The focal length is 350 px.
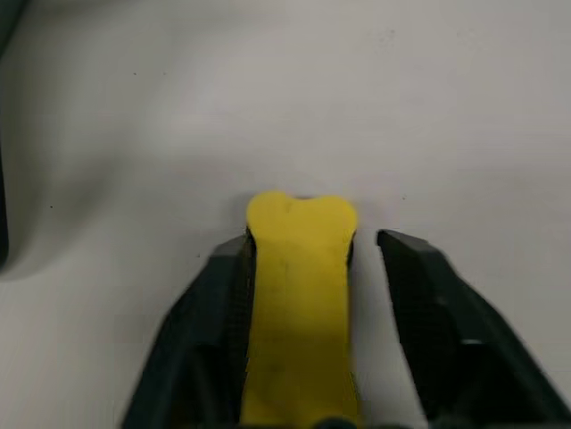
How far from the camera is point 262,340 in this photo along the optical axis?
0.091 metres

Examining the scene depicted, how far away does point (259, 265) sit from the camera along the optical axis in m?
0.098

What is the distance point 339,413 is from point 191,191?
8.3 centimetres

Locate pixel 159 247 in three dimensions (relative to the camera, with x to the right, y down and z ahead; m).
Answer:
(-0.042, 0.011, 0.120)

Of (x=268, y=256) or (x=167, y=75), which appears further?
(x=167, y=75)

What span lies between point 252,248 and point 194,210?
34 mm

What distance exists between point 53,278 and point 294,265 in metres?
0.081

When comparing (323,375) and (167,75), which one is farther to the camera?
(167,75)

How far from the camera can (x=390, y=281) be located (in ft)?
0.308

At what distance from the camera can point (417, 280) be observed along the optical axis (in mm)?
78

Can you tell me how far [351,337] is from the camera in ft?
0.354

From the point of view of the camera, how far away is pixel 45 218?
119 mm

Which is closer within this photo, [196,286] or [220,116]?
[196,286]

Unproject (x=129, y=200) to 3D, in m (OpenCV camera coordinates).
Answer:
(-0.053, -0.005, 0.123)

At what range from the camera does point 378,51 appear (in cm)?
14.4

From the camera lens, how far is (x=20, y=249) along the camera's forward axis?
0.378 ft

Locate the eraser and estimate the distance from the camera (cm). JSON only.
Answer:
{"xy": [299, 296], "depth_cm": 9.6}

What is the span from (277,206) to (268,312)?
0.102 ft
